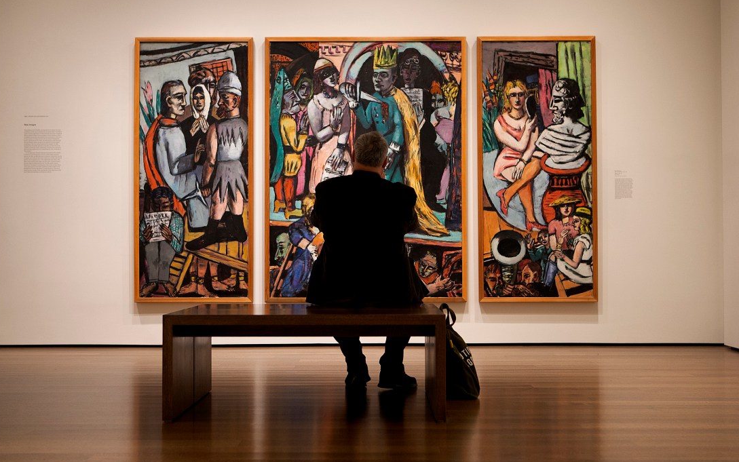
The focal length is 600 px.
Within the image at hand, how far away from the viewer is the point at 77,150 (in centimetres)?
632

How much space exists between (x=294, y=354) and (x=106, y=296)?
2193mm

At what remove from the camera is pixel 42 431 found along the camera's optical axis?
117 inches

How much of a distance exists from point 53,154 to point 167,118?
1.29 m

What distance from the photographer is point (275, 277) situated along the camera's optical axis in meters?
6.22

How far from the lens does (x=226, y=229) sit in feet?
20.5

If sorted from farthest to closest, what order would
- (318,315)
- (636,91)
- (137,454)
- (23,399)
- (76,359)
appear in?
(636,91)
(76,359)
(23,399)
(318,315)
(137,454)

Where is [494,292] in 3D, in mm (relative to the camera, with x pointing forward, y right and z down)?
(6228, 1295, 634)

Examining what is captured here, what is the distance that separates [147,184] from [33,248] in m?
1.39

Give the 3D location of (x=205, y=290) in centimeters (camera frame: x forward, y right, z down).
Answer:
(621, -171, 62)

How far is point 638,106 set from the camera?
6.36m

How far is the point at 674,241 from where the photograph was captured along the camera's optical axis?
6.31m

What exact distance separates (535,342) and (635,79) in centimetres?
297

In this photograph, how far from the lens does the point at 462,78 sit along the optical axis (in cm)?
629

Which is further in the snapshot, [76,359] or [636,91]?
[636,91]

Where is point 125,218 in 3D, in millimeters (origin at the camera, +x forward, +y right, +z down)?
(6300, -2575, -135)

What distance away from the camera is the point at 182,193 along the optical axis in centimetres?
624

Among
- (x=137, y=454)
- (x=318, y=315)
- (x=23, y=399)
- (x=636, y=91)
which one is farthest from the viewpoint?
(x=636, y=91)

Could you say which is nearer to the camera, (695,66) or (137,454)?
(137,454)

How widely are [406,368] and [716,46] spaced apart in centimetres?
481

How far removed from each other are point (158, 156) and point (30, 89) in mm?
1570

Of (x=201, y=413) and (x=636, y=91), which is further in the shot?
(x=636, y=91)

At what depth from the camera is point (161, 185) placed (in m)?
6.24
